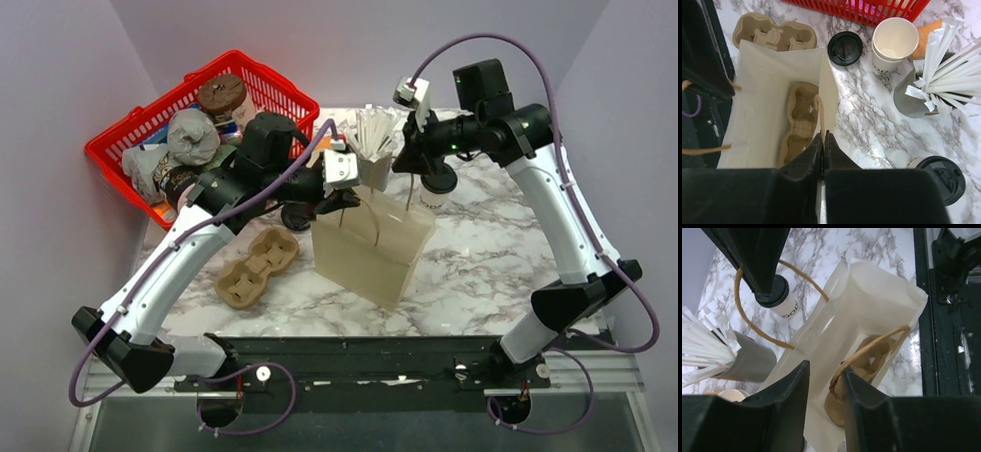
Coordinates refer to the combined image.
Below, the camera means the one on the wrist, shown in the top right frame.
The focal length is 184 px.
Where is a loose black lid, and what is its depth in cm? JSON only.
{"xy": [844, 47], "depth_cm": 48.7}
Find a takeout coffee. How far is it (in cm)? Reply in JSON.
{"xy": [939, 177], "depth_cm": 33.2}
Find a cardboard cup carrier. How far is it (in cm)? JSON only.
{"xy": [801, 121], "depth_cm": 44.3}
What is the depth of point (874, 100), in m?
0.48
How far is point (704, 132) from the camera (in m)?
0.51
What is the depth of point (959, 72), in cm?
31.7
